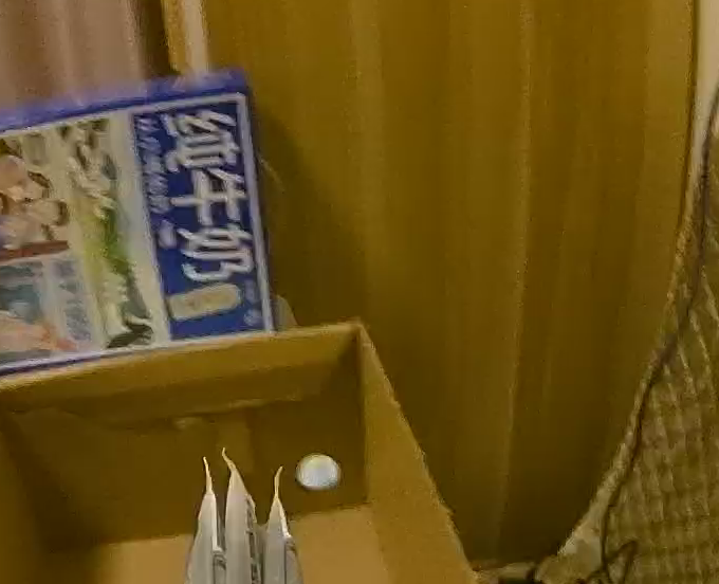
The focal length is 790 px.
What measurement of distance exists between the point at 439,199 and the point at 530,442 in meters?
0.337

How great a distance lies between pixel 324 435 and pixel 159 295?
259mm

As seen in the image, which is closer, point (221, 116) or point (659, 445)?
point (221, 116)

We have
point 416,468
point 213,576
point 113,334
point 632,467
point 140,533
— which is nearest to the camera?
point 213,576

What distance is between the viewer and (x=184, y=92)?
59.1 cm

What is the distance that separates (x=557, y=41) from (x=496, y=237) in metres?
0.215

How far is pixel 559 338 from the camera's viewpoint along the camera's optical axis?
0.891m

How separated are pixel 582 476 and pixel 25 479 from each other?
75.8 cm

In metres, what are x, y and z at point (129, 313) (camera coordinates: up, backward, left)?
(-0.015, -0.653, 0.193)

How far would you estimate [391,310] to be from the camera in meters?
0.818

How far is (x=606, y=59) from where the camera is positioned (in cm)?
76.7

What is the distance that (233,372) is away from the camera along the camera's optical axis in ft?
1.386

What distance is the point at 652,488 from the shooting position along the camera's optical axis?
788mm

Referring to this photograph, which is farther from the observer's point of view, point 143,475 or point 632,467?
point 632,467

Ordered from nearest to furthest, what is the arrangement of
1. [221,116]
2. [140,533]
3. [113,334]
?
[140,533] < [221,116] < [113,334]

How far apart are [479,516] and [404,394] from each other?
22.3cm

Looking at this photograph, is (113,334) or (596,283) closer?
(113,334)

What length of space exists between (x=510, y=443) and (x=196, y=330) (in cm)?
44.1

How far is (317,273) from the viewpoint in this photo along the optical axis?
30.79 inches

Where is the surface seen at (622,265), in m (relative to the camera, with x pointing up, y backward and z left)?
(0.041, -0.872, -0.298)

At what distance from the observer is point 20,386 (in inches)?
15.77

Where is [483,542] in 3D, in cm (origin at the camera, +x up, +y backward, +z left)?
(-31.8, -98.7, -16.6)

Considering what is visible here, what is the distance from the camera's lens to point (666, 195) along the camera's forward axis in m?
0.845
